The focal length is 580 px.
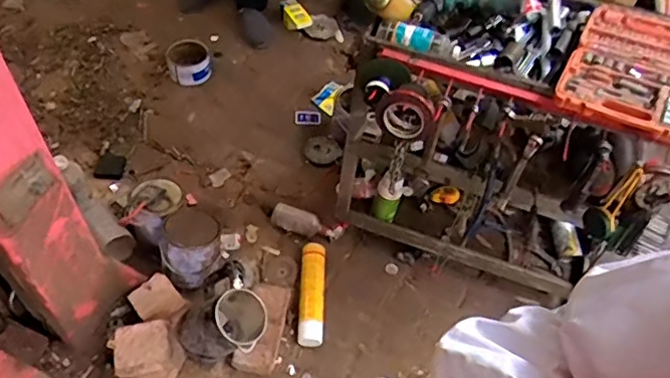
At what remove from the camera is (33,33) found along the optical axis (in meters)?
2.189

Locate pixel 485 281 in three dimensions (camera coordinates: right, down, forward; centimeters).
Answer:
(42.9, 26.5, 168.8)

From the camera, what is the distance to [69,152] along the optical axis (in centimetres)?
183.7

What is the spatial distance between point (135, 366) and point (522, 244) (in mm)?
1077

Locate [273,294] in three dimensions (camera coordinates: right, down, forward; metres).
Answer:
(-0.166, 0.282, 1.564)

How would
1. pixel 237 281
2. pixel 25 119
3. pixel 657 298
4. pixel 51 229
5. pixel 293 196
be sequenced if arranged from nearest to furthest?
pixel 657 298 < pixel 25 119 < pixel 51 229 < pixel 237 281 < pixel 293 196

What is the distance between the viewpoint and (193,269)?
1511 millimetres

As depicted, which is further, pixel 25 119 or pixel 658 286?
pixel 25 119

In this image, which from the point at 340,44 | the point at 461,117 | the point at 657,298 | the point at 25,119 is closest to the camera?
the point at 657,298

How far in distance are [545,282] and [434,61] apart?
2.511 feet

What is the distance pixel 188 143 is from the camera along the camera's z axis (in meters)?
1.890

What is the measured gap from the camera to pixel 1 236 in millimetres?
1028

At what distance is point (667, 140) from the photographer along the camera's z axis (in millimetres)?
1039

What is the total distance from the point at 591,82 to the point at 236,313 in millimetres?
981

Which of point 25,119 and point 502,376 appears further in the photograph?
point 25,119

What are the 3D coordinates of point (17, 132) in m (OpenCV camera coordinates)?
(-0.541, -0.097, 0.966)

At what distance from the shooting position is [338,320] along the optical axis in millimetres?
1626

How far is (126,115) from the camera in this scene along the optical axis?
192.2 cm

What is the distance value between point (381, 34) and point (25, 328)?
3.734 ft

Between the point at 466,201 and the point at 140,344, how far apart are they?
0.956 meters

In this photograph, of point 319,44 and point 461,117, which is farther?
point 319,44

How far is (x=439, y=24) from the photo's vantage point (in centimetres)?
124.0

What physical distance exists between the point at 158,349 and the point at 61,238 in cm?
38.2
